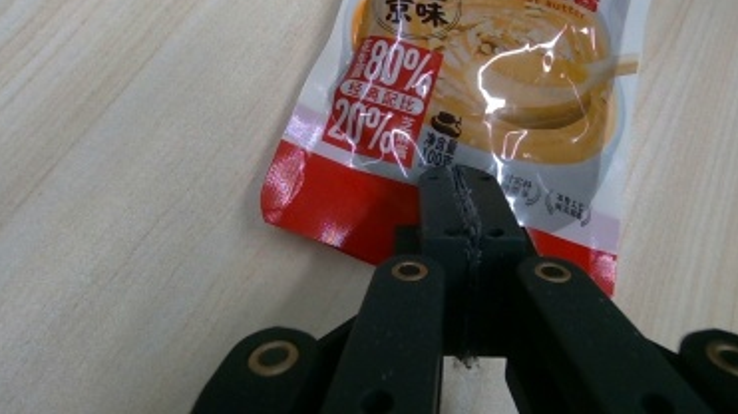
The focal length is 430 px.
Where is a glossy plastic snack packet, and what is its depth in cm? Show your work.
Location: (472, 72)
Edge pixels: (311, 72), (628, 116)
Size in the image = √((628 − 311)² + (116 − 72)²) = 320 px
Physical size ≈ 9.1 cm
Distance from the camera = focal length × physical size ÷ size in the image = 430 × 9.1 ÷ 320 = 12.2 cm
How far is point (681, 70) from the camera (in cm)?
14.7
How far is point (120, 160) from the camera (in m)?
0.10
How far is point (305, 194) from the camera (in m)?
0.10
